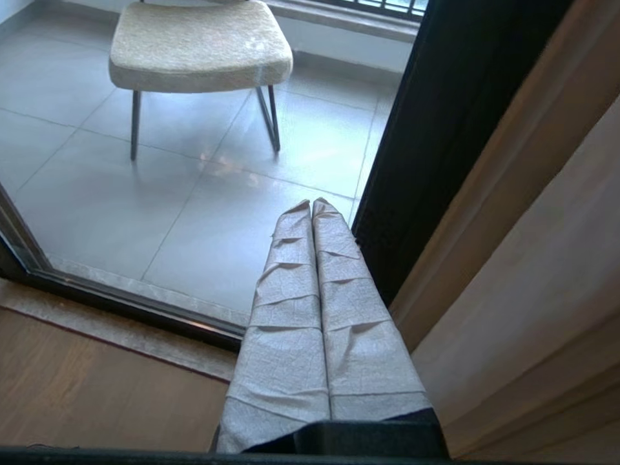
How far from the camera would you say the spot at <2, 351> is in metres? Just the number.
1.087
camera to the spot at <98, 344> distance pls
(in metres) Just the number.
1.135
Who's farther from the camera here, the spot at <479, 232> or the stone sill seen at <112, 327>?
stone sill seen at <112, 327>
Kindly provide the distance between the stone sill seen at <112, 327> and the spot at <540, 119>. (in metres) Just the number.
1.154
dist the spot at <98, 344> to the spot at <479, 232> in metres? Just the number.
1.057
